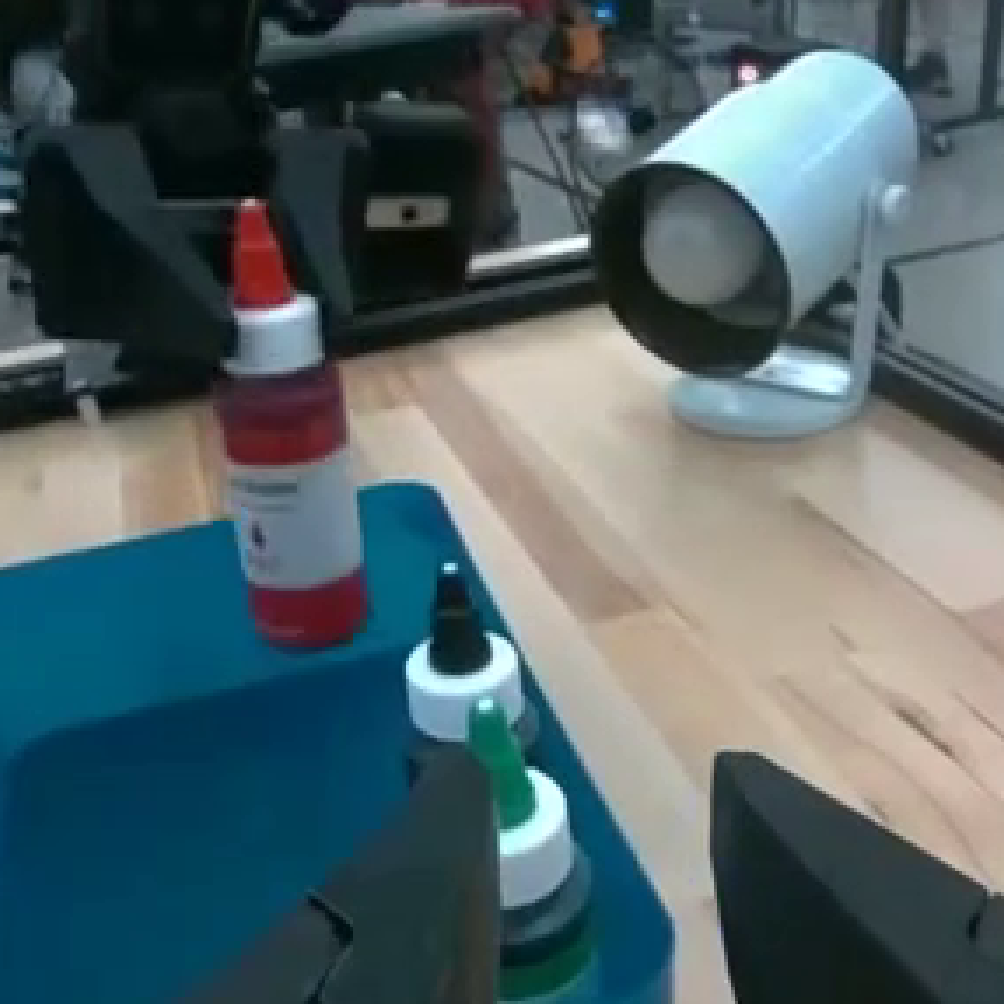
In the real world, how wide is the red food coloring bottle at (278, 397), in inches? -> 1.2 inches.
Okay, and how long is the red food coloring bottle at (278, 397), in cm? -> 11.9 centimetres.
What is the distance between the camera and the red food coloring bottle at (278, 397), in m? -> 0.288 metres.
